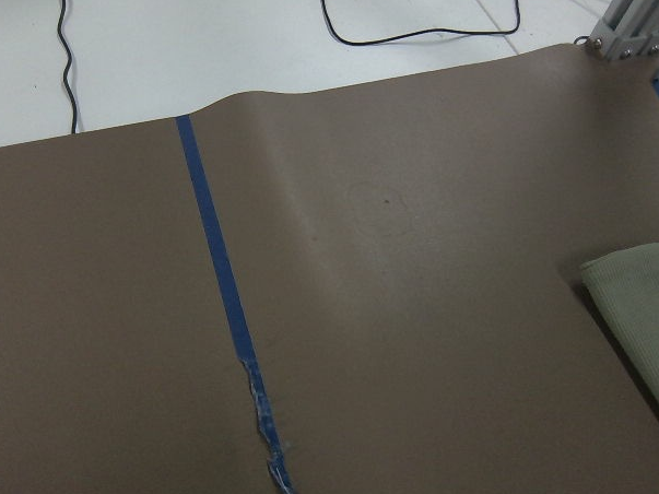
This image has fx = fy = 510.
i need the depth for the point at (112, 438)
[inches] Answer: 10.5 inches.
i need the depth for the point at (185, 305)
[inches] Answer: 12.1 inches.
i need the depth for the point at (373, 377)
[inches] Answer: 11.5 inches.
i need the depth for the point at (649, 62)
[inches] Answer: 18.0 inches.
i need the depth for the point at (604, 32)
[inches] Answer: 17.3 inches.
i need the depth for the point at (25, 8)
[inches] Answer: 23.4 inches.
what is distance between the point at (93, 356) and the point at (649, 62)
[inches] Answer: 20.1 inches.
